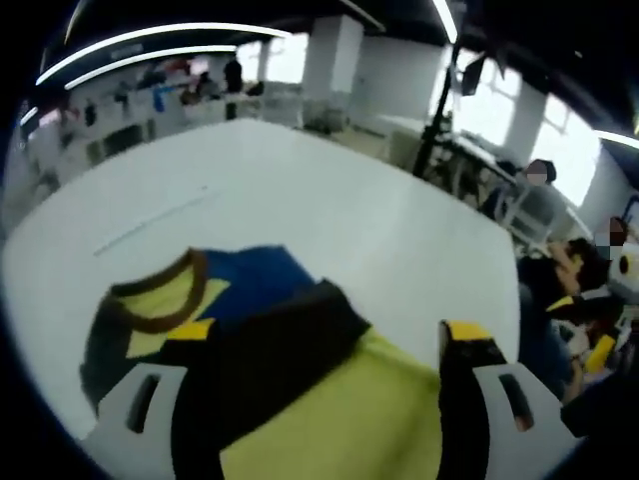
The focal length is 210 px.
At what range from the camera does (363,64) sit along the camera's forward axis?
12.408 ft

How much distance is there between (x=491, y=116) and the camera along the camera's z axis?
2670mm

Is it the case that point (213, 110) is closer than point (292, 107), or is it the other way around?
point (213, 110)

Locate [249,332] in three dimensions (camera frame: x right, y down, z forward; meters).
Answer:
(-0.069, 0.086, 0.163)

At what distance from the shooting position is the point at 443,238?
0.353 meters

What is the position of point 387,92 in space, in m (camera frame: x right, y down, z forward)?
(1.354, -3.200, 3.891)

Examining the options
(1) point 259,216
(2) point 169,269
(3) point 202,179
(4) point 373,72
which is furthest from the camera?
(4) point 373,72

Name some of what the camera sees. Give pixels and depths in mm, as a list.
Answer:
- dark sleeve (285, 346): 159 mm
- template (151, 222): 260 mm

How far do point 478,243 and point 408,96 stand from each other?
4.738 meters

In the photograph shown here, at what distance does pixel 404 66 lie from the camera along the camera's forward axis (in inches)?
132.04

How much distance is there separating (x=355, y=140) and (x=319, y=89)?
4.317 feet

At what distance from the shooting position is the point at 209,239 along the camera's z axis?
0.860 ft

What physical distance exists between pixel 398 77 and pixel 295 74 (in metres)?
2.814

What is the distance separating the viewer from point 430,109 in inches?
141.33

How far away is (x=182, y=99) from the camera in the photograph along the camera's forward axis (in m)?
1.379

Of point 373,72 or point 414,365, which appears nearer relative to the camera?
point 414,365

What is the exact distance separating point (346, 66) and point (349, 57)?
0.230 meters

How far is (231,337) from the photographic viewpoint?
15.9 centimetres
